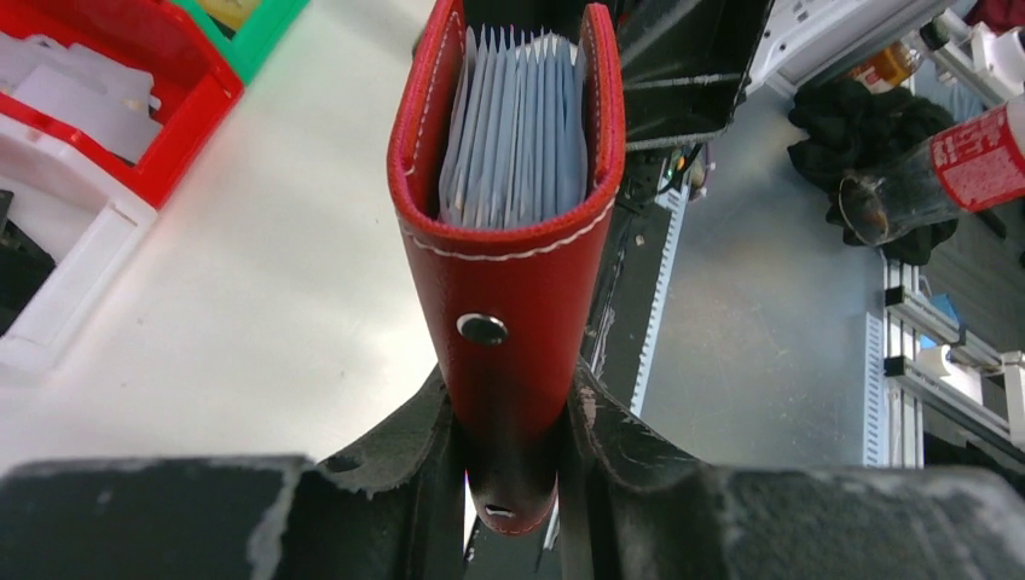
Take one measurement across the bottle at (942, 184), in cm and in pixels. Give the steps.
Real span ≈ 10.2 cm
Edge pixels: (926, 140), (954, 217)
Span in pixels = √((954 − 926)² + (217 − 140)²) = 82 px
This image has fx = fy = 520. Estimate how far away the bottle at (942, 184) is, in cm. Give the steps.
Distance from the camera = focal length × real span / span in pixels = 520 × 10.2 / 82 = 64.7 cm
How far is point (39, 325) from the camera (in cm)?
30.0
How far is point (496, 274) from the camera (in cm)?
6.0
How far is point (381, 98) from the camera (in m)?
0.484
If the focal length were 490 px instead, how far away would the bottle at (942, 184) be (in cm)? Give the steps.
Distance from the camera = focal length × real span / span in pixels = 490 × 10.2 / 82 = 61.0 cm
